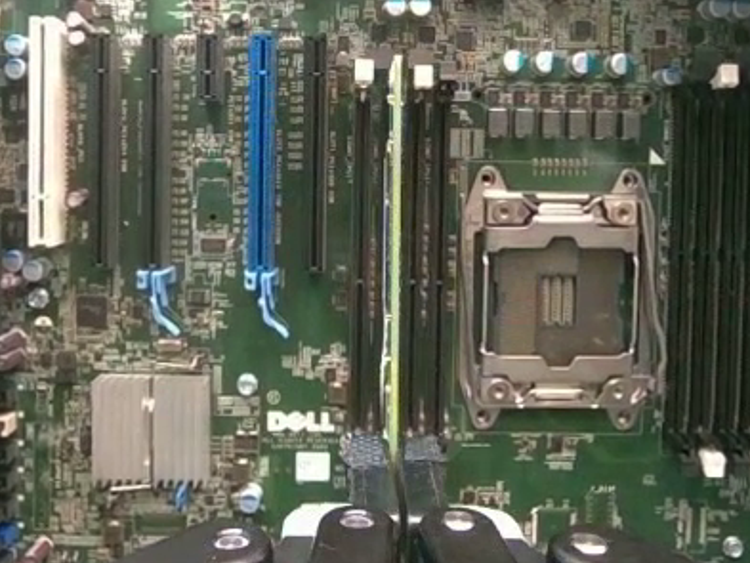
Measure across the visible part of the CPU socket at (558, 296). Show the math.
Actual size ≈ 8.4 cm
Opposite edges: (557, 406), (560, 192)
Size in the image = √((560 - 557)² + (406 - 192)²) = 214 px
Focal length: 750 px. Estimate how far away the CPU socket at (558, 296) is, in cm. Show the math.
Distance = focal length · actual size / size in the image = 750 · 8.4 / 214 = 29.4 cm
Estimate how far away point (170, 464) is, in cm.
29.0
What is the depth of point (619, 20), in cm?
29.6
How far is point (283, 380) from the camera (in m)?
0.299
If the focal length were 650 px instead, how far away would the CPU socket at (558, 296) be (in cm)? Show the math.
Distance = focal length · actual size / size in the image = 650 · 8.4 / 214 = 25.5 cm
